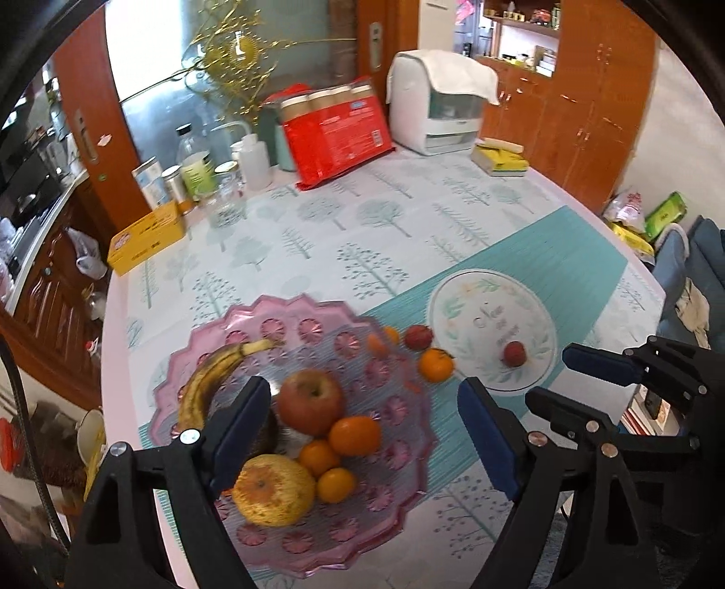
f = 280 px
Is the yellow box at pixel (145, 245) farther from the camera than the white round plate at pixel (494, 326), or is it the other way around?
yellow box
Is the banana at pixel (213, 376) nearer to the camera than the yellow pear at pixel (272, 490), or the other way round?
yellow pear
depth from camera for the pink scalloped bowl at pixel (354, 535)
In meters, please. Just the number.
0.172
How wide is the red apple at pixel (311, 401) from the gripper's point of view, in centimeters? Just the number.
6.4
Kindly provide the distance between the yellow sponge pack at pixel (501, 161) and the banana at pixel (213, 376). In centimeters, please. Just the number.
75.0
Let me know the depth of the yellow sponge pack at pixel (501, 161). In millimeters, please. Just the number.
577
